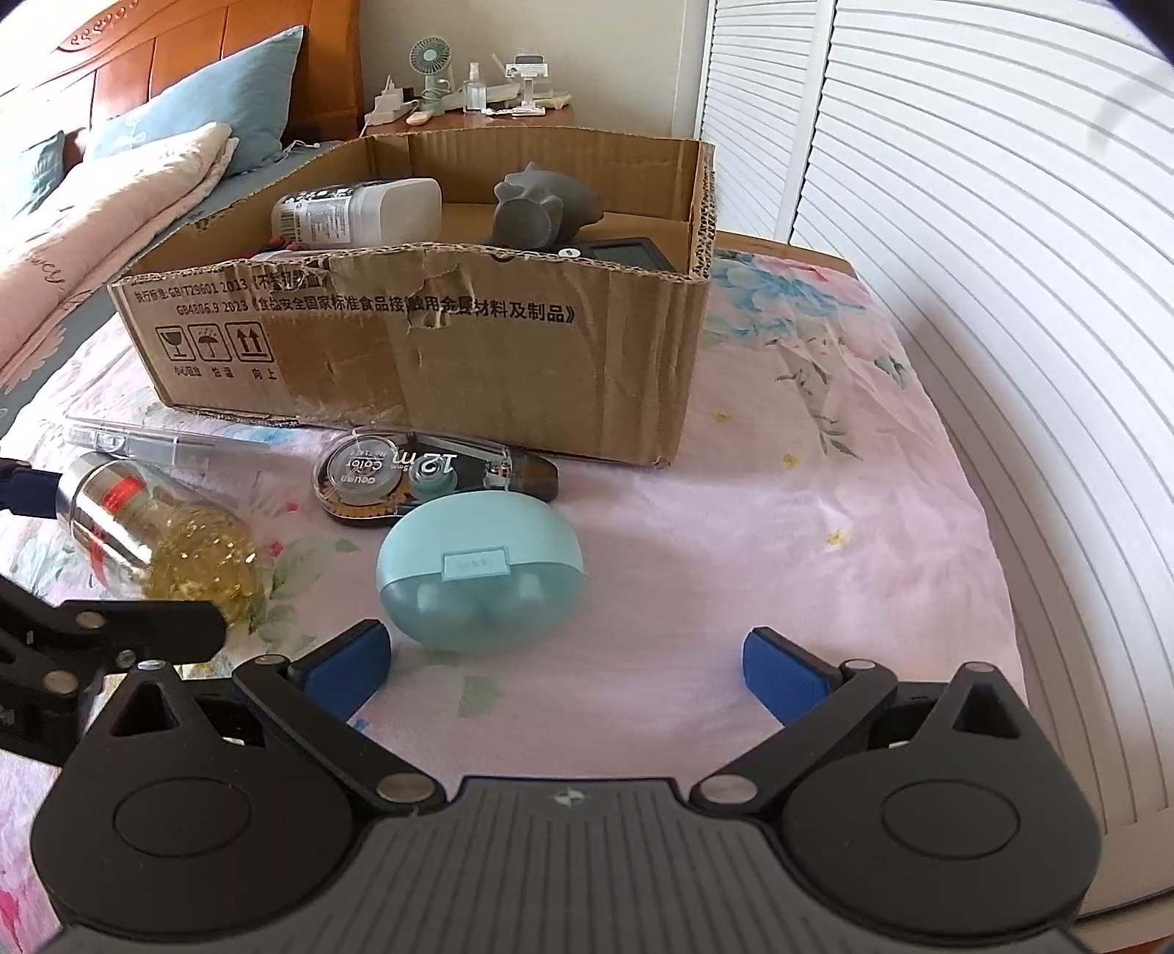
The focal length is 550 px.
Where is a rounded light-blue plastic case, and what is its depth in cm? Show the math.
Position in the image: (481, 580)
Edges: (379, 597), (576, 536)
Size in pixels = √((576 - 379)² + (597 - 536)²) = 206 px
Real size ≈ 5.8 cm
Distance from the camera = focal length · real size / size in pixels = 550 · 5.8 / 206 = 15.5 cm
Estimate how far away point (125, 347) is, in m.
0.27
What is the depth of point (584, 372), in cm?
16.3
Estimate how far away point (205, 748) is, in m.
0.05
